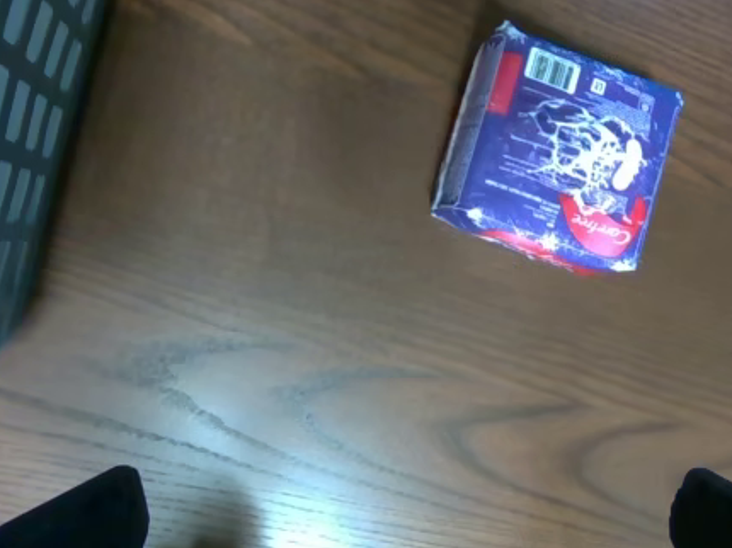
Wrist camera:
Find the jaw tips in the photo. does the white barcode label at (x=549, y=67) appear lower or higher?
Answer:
higher
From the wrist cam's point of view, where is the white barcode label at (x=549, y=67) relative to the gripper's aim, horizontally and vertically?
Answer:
right by 3.3 in; up by 2.1 in
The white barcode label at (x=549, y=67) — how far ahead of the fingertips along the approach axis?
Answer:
11.2 in
